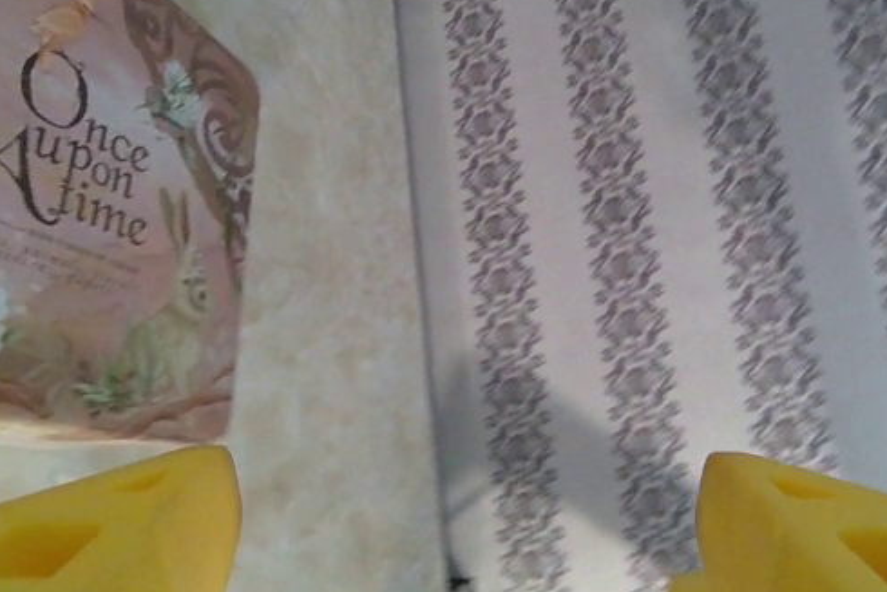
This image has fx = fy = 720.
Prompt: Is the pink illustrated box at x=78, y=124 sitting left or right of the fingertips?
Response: left

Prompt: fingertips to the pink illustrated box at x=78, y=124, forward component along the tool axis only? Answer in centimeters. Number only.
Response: 16.5

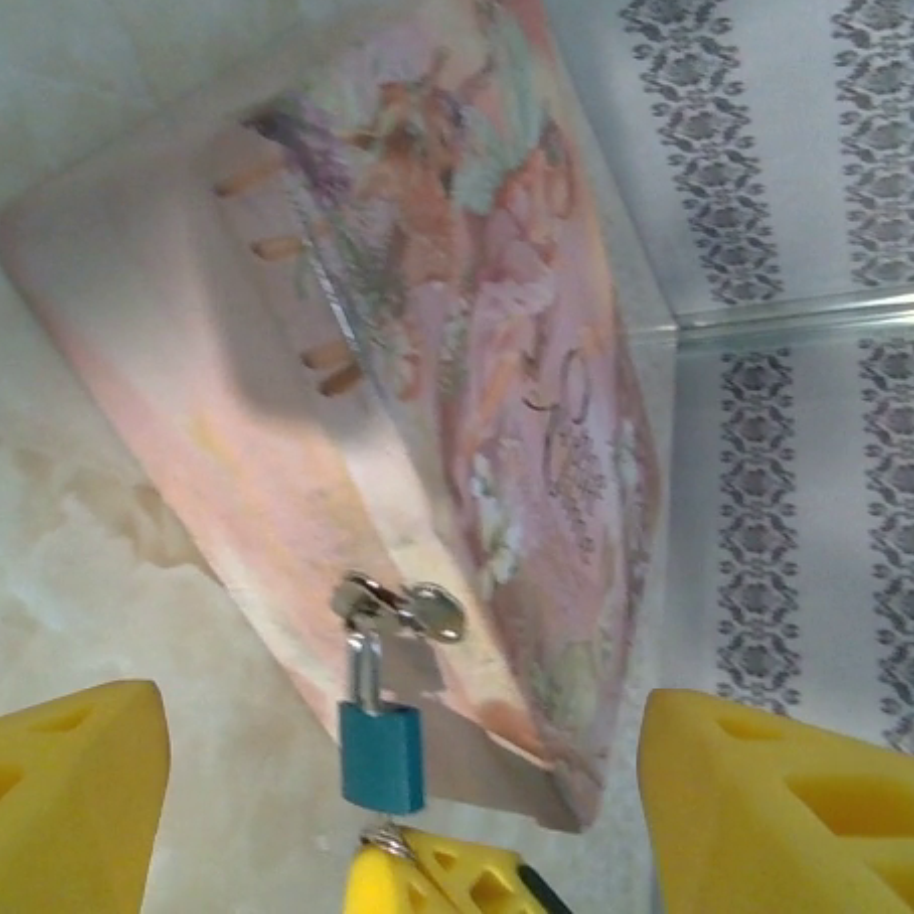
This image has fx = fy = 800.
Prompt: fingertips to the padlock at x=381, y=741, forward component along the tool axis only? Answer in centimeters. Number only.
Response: 7.4

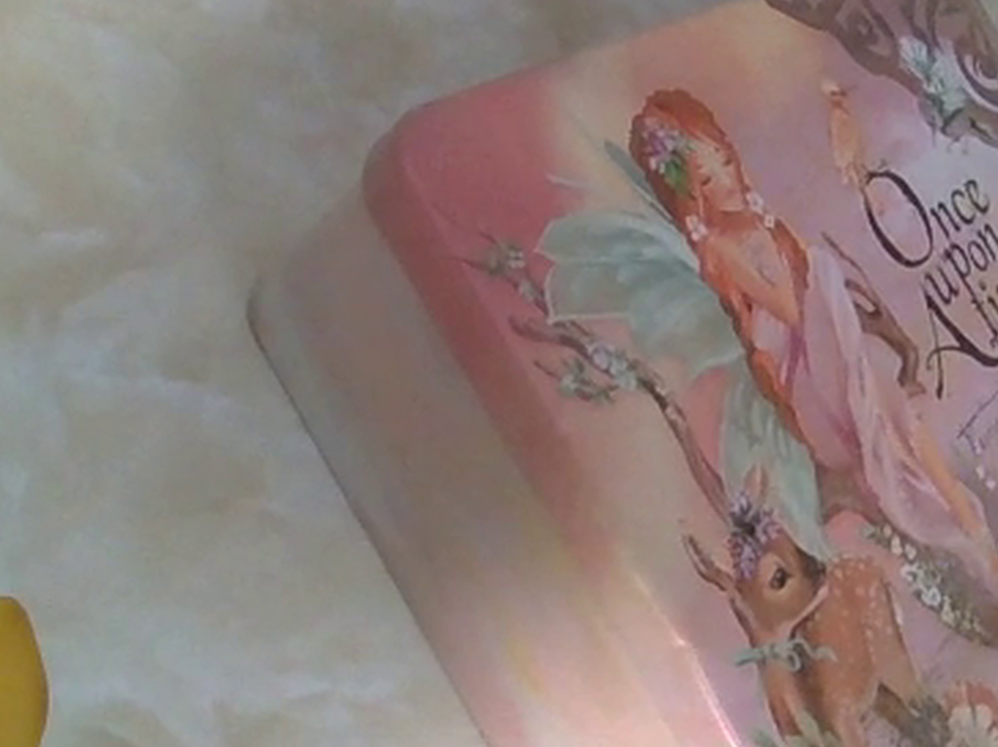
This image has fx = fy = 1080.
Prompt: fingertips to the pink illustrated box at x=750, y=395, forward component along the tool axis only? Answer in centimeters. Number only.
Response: 11.9

